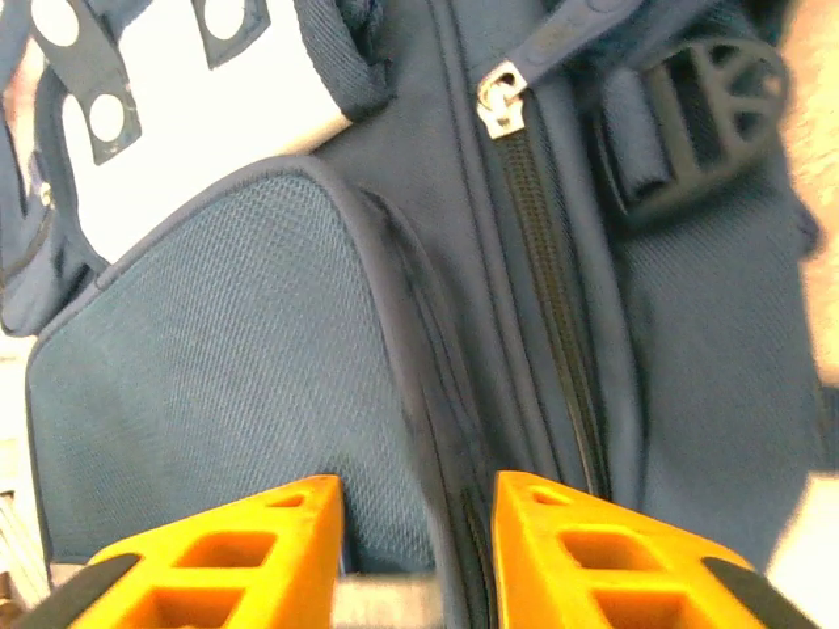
> What's the offset between my fingertips and the bag seen at (386, 258), per axis of my own frame in cm?
0.7 cm left, 3.8 cm up and 2.1 cm forward
> As viewed from the wrist camera, by how much is the plastic strap buckle seen at (732, 95) above or below the gripper's line in cm?
6.5 cm up
> How far forward must the end effector still travel before its fingertips draw level with the plastic strap buckle seen at (732, 95) in cm?
4.1 cm
> In the left-right direction, how far is the plastic strap buckle seen at (732, 95) from the fingers in cm?
6.1 cm right
